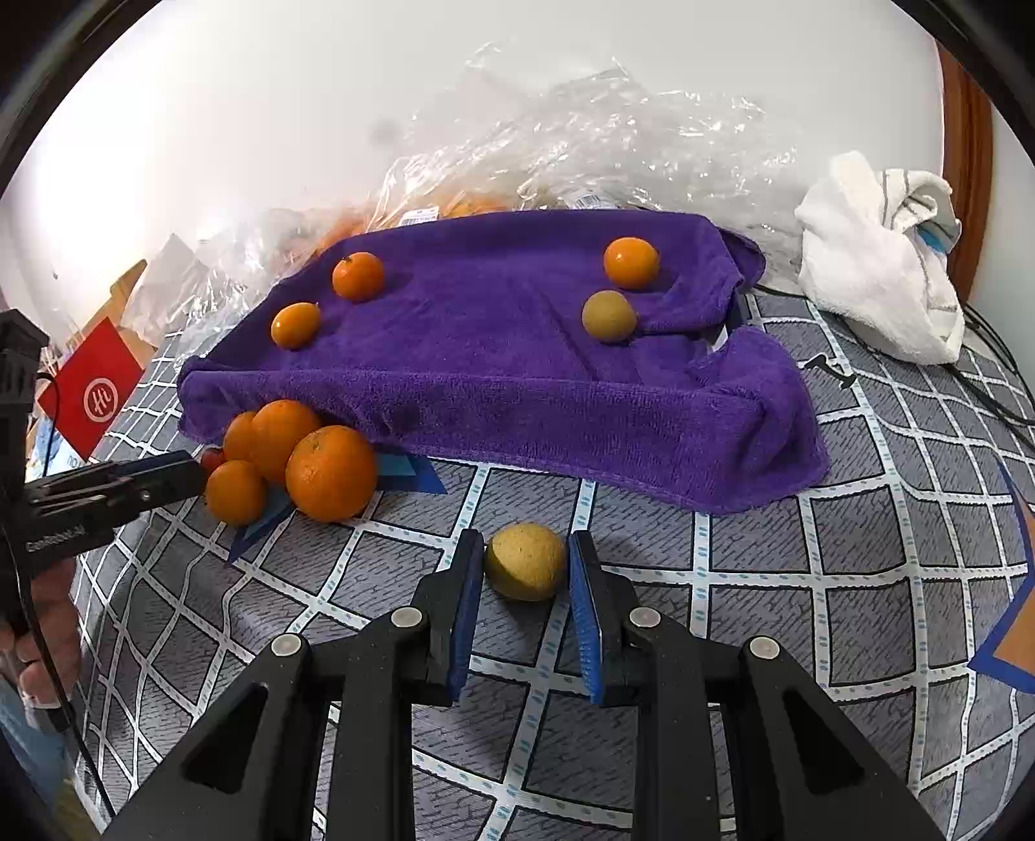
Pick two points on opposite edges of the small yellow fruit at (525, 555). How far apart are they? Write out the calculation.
True span ~ 2.4 cm
Endpoints: (523, 601), (528, 522)
Span in pixels = sqrt((528 - 523)**2 + (601 - 522)**2) = 79 px
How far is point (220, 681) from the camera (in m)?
0.102
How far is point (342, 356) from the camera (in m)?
0.230
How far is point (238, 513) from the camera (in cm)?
14.7
